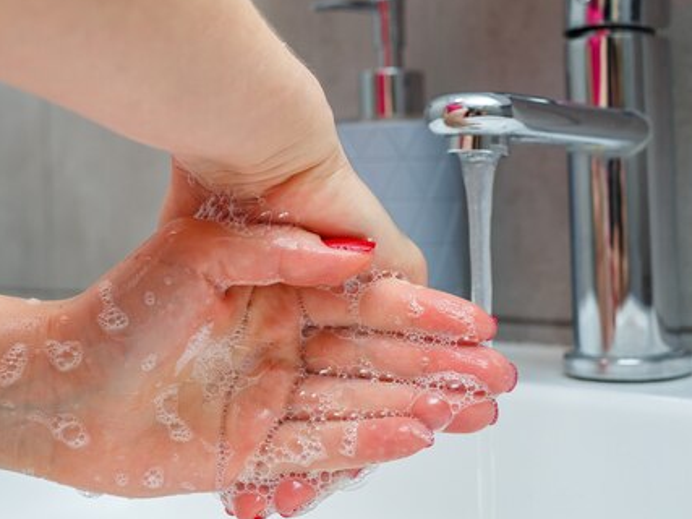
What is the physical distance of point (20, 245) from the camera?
107 centimetres

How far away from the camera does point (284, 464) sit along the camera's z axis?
490 millimetres

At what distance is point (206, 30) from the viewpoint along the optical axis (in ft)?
1.11

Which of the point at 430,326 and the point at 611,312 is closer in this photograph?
the point at 430,326

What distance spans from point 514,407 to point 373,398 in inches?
7.3

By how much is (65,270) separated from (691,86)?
0.62 meters

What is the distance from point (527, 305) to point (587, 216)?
0.38ft

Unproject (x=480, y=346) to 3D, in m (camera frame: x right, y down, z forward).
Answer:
(0.06, 0.04, 0.48)

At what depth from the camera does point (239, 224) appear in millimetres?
462

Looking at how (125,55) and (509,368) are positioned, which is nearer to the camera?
(125,55)

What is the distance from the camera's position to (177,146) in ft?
1.25

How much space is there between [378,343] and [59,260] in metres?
0.62

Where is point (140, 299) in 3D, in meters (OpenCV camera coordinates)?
(-0.09, 0.02, 0.47)

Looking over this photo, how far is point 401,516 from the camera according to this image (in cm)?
66

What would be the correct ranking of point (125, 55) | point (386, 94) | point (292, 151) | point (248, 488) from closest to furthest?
point (125, 55) < point (292, 151) < point (248, 488) < point (386, 94)

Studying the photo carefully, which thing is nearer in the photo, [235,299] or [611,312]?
[235,299]

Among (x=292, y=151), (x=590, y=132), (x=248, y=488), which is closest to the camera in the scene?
(x=292, y=151)

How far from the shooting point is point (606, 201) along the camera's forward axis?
64 centimetres

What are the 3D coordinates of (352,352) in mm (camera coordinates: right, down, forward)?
(3, 44, 496)

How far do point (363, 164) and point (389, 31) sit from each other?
0.10 m

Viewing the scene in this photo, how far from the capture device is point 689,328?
2.27ft

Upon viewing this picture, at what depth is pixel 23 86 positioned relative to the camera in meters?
0.33
